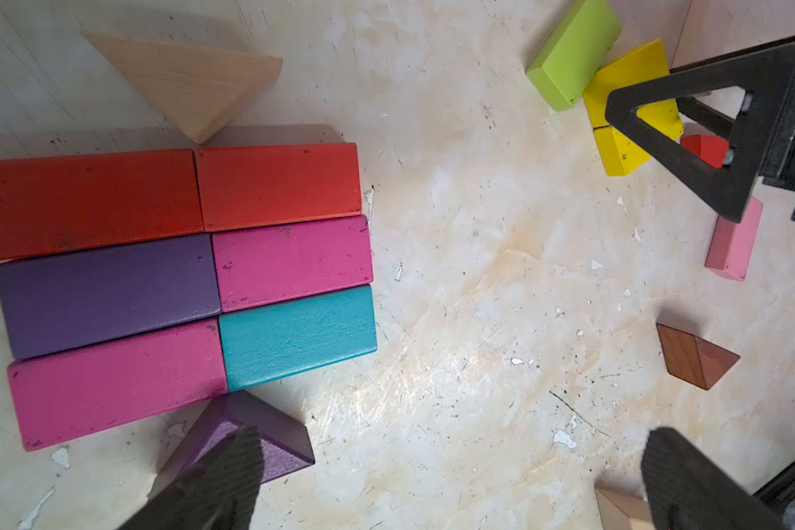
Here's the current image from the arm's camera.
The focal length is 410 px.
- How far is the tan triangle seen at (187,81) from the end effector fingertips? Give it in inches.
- 5.2 inches
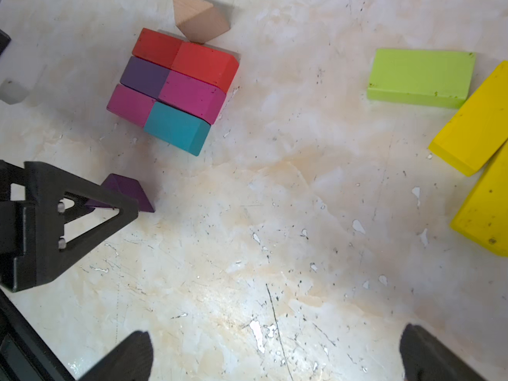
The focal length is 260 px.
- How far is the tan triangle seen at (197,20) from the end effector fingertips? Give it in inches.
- 9.9 inches
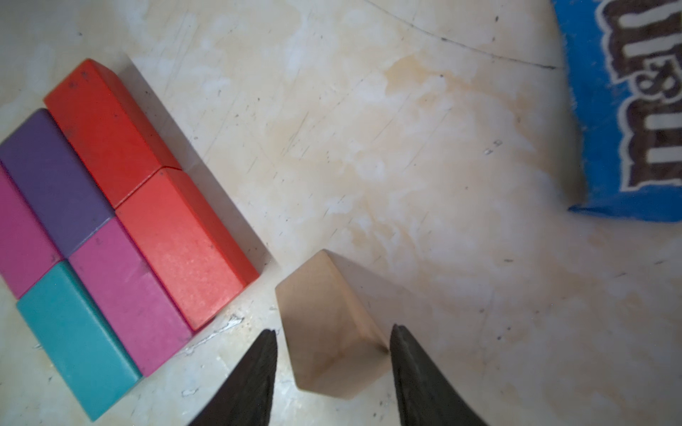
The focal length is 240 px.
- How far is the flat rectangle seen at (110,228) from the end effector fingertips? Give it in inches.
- 4.2 inches
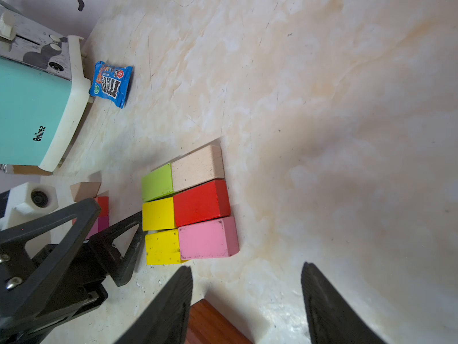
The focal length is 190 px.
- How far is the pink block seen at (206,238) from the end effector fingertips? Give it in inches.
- 3.3 inches
